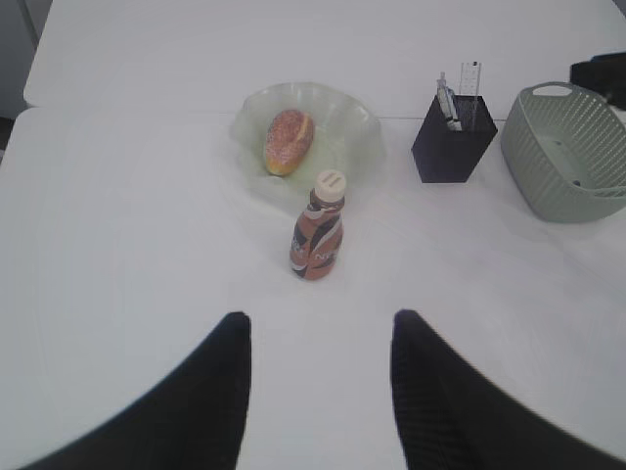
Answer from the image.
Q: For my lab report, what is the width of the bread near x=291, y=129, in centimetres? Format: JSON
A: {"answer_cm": 6.1}
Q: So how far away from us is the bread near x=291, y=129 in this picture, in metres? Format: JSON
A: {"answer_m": 0.660}
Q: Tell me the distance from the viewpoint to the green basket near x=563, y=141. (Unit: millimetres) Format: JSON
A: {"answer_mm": 806}
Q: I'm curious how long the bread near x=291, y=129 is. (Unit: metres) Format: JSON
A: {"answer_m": 0.096}
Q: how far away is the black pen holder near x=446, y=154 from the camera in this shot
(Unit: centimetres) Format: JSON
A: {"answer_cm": 66.8}
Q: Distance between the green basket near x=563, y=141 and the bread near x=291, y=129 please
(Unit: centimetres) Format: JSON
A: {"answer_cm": 46.9}
